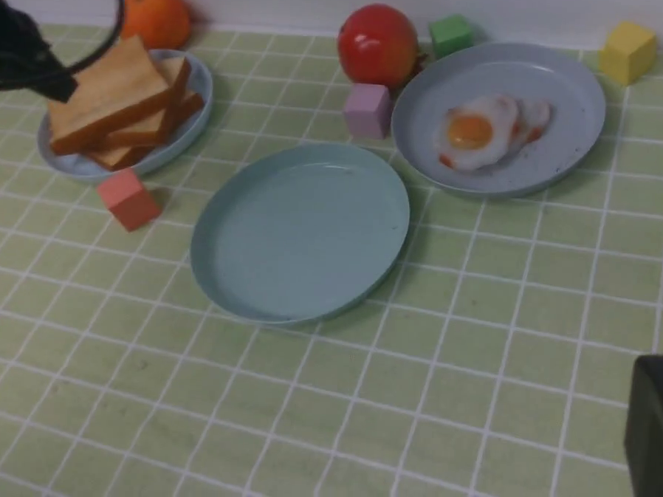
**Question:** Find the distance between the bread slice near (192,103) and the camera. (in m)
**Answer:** 0.687 m.

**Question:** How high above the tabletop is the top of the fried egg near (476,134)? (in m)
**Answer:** 0.023 m.

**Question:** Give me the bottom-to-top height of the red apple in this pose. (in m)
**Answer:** 0.074 m.

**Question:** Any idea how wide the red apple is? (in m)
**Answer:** 0.076 m.

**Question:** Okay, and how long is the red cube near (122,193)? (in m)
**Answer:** 0.051 m.

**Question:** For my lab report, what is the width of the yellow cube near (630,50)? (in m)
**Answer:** 0.048 m.

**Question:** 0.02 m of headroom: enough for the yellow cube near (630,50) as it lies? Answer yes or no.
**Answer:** No.

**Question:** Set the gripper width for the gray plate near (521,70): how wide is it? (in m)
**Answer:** 0.186 m.

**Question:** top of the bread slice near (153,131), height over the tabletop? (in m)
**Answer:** 0.037 m.

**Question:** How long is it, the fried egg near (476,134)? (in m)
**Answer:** 0.111 m.

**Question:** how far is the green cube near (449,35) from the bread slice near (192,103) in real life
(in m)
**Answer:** 0.270 m.

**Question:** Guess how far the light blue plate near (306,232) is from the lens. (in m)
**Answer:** 0.567 m.

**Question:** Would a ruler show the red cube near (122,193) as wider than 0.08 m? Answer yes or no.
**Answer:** No.

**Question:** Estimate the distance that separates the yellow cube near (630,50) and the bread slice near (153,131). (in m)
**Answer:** 0.440 m.

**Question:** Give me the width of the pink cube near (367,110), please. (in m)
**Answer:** 0.043 m.

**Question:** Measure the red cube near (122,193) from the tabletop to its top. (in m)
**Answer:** 0.035 m.

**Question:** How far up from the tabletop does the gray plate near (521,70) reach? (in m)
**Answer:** 0.015 m.

